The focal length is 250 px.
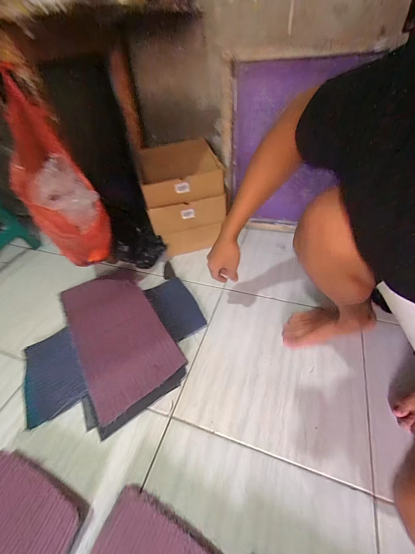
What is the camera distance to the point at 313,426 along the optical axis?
0.536 meters

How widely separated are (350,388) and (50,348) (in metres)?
0.771

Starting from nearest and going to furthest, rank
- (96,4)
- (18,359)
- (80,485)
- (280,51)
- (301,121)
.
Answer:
(301,121) → (80,485) → (96,4) → (18,359) → (280,51)

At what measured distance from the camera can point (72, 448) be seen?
0.537 m

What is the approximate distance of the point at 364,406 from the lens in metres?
0.548

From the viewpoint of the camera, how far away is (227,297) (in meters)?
0.805

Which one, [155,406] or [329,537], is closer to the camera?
[329,537]

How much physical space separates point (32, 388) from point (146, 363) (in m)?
0.287

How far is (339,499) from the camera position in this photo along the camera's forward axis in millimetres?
454

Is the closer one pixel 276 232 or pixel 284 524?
pixel 284 524

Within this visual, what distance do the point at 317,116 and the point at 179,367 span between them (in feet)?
1.890

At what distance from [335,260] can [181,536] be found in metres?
0.492

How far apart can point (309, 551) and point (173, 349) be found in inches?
17.65

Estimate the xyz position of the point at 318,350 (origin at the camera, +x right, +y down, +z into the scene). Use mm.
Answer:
(285, 189, 649)

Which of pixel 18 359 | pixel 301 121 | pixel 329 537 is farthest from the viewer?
pixel 18 359

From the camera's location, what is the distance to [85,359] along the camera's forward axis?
2.163 feet

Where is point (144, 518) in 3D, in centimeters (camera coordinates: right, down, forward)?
(-10.5, 40.1, 41.9)

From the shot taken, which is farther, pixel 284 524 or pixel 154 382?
pixel 154 382

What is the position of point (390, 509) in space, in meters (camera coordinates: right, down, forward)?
(0.329, 0.416, 0.453)

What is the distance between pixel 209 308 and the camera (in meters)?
0.781

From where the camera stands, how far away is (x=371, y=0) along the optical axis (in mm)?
625

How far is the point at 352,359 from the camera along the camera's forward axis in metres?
0.615

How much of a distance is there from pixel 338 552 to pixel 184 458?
290mm
